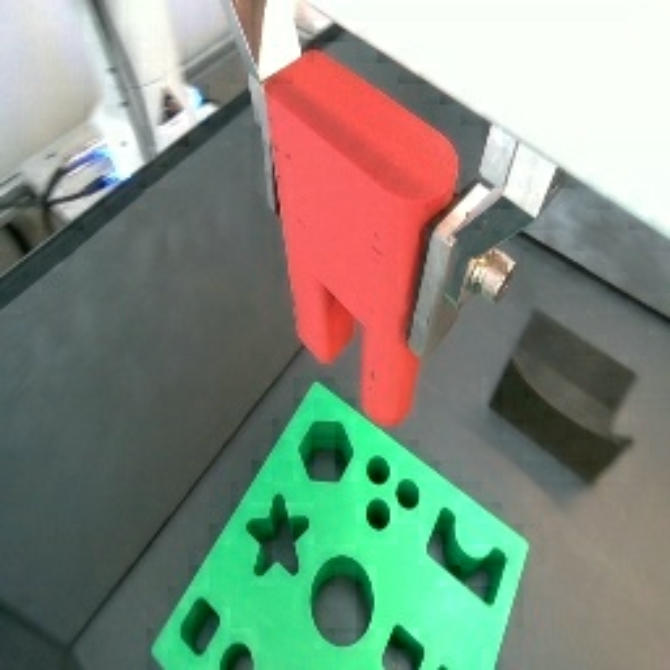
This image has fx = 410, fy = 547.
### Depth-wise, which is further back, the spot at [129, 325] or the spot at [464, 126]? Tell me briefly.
The spot at [464, 126] lies farther out.

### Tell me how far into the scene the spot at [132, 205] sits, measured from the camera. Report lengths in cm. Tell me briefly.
Around 39.8 centimetres.

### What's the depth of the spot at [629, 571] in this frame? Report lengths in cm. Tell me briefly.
The spot at [629, 571] sits about 38.8 centimetres away.

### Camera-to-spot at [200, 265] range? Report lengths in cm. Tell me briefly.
About 43.6 centimetres.

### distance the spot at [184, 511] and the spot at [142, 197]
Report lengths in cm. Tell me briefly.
Roughly 24.3 centimetres.

